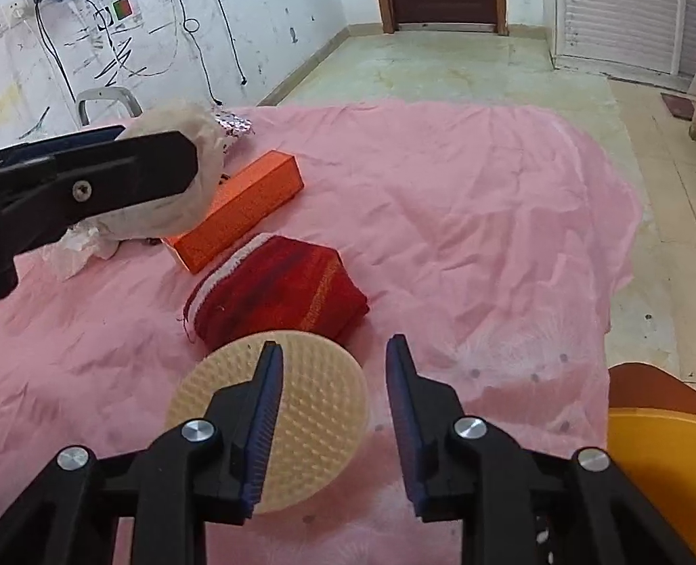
Prompt: Can you tell how far the red knit cloth at 283,292 is from the camera?
(1) 53 millimetres (2) 266 millimetres (3) 91 millimetres (4) 156 millimetres
Response: (4)

Prompt: Can you tell how far point 359,538 is from the camera?
(1) 260 millimetres (2) 120 millimetres
Response: (2)

Prompt: Can you tell how far the orange box at 233,212 is from the camera?
(1) 382 millimetres (2) 225 millimetres
Response: (2)

Prompt: Can you tell how far the round cream bristle brush at 315,398 is from the camera?
(1) 272 millimetres (2) 124 millimetres
Response: (2)

Prompt: Can you tell how far point 294,443 is from the camera?
(1) 118 millimetres (2) 209 millimetres (3) 369 millimetres
Response: (1)

Prompt: Can you tell how far point 255,483 is from the camera?
(1) 133 millimetres (2) 76 millimetres
Response: (2)

Prompt: What is the distance between the camera and point 368,438?
(1) 144 millimetres (2) 84 millimetres
Response: (1)

Prompt: For point 555,452 and point 191,9, which is farther from the camera?
(1) point 555,452 (2) point 191,9
Response: (2)

